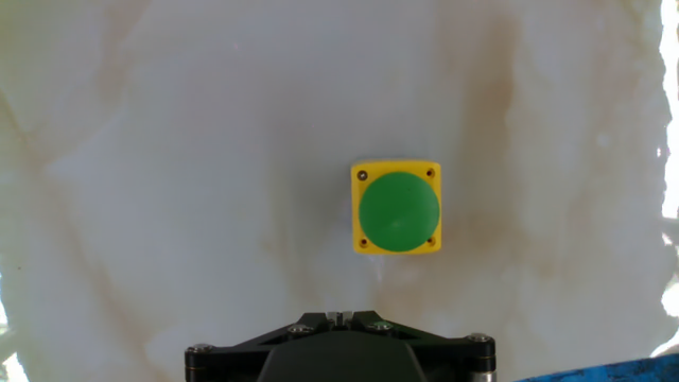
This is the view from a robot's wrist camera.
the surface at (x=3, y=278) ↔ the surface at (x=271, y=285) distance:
243 mm.
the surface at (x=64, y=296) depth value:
438 mm.
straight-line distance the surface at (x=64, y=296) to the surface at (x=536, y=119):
452 mm.
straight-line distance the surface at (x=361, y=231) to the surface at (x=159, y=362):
237 mm.
